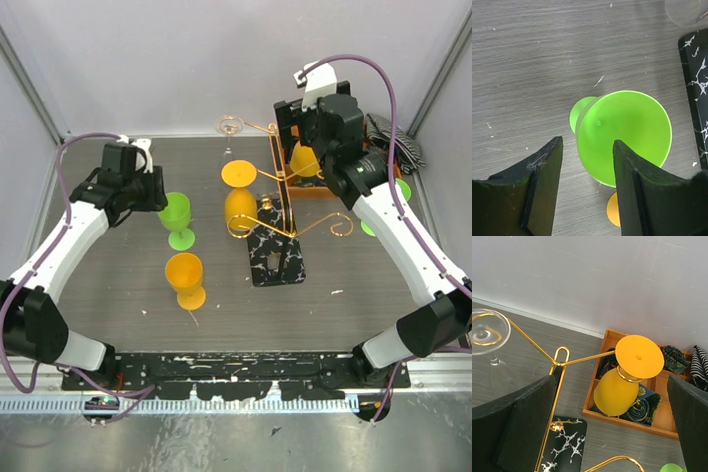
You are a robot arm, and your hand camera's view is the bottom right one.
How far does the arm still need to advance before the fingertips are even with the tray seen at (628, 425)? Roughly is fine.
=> 9 cm
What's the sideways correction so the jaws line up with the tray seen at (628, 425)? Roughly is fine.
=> 4 cm to the right
